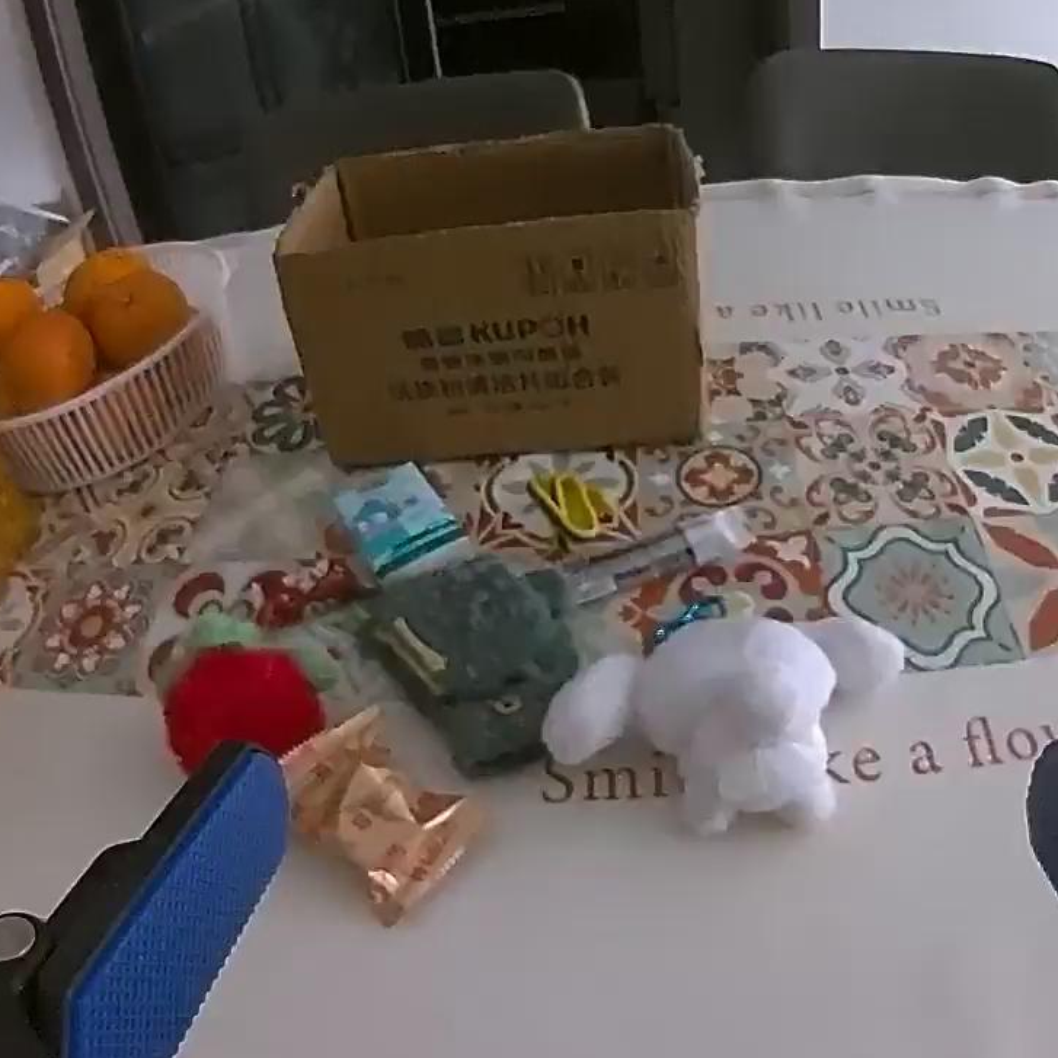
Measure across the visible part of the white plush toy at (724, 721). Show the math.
True size: about 8.6 cm
Endpoints: (724, 619), (724, 828)
Size in the image = 828 - 619 = 209 px
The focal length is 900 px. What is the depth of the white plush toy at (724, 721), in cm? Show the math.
Distance = focal length * true size / size in the image = 900 * 8.6 / 209 = 37.0 cm
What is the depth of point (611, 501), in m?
0.508
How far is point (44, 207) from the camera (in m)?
1.596
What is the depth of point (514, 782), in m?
0.374
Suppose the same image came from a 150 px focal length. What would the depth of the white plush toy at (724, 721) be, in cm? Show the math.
Distance = focal length * true size / size in the image = 150 * 8.6 / 209 = 6.2 cm
